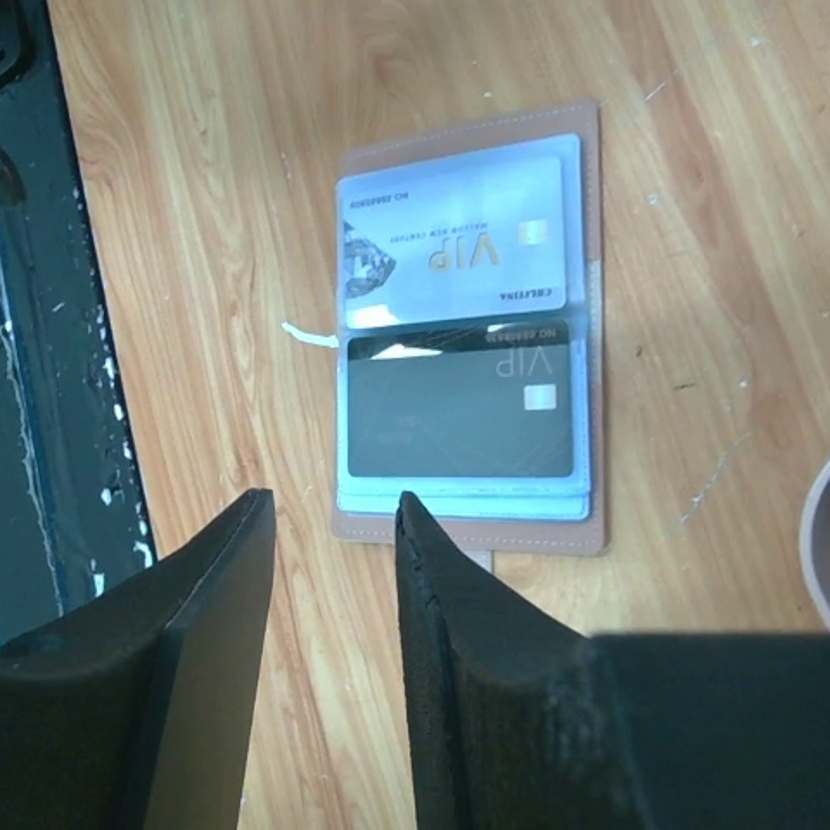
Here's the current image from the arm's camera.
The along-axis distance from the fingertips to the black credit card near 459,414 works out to 9.2 centimetres.
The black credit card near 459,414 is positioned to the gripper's right.
